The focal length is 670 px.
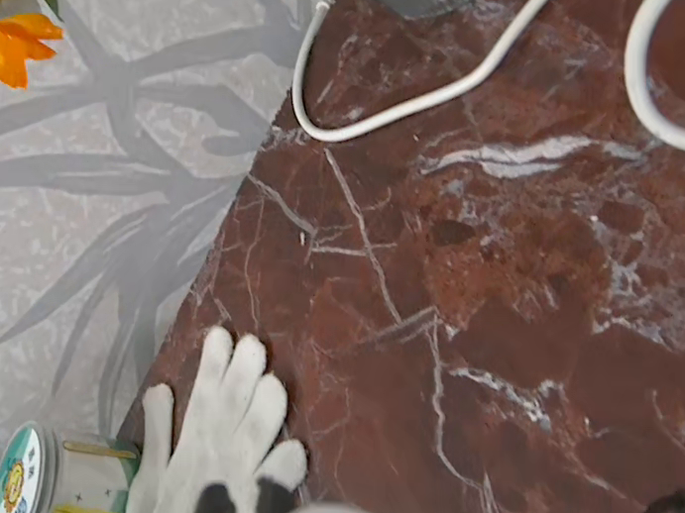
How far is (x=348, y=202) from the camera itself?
1.486ft

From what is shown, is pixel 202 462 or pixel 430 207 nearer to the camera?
pixel 430 207

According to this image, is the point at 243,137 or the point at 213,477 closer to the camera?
the point at 213,477

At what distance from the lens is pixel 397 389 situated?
390 mm

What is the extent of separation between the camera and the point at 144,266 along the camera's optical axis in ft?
1.902

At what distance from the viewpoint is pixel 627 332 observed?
0.317 meters

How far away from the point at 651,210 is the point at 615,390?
2.93 inches

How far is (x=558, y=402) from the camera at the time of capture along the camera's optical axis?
1.082 feet

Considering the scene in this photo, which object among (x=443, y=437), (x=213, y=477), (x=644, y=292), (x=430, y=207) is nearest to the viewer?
(x=644, y=292)

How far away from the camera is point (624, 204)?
330mm

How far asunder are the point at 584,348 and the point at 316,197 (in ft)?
0.678

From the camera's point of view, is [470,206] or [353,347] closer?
[470,206]

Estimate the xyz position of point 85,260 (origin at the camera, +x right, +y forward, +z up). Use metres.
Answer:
(-0.218, 0.548, -0.004)

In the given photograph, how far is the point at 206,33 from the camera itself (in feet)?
1.723

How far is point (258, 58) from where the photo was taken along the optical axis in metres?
0.560

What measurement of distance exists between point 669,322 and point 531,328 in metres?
0.060

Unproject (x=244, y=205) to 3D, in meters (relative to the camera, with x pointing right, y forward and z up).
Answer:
(-0.081, 0.535, 0.039)

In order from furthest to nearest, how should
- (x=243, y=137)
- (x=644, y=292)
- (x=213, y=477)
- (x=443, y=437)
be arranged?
(x=243, y=137) → (x=213, y=477) → (x=443, y=437) → (x=644, y=292)

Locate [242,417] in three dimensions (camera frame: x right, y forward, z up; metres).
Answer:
(-0.069, 0.459, -0.096)

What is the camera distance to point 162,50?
1.671 feet

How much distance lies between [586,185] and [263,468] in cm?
24.3

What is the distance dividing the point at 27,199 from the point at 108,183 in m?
0.065

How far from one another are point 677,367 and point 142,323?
43.3cm
